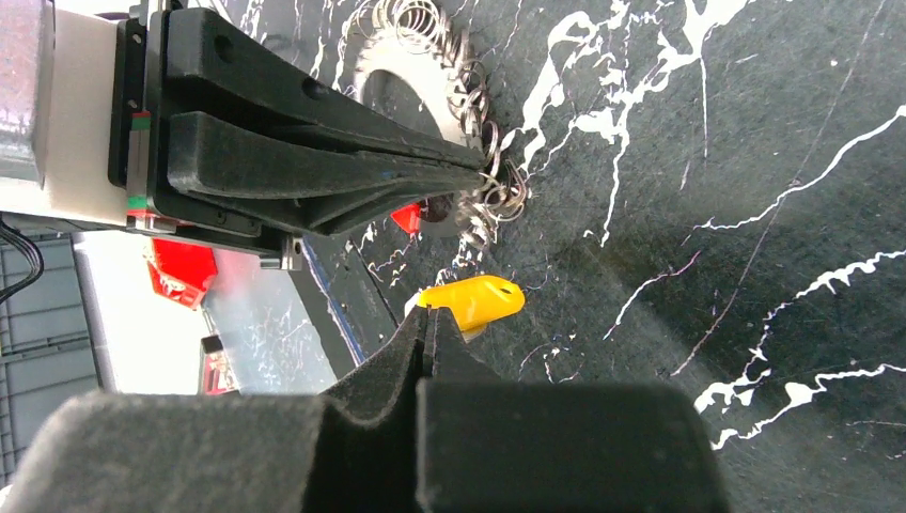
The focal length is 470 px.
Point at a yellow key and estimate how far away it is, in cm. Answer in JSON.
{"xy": [482, 298], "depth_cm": 16.6}
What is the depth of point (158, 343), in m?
1.433
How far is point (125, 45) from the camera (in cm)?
13.1
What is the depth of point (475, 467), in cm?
3.0
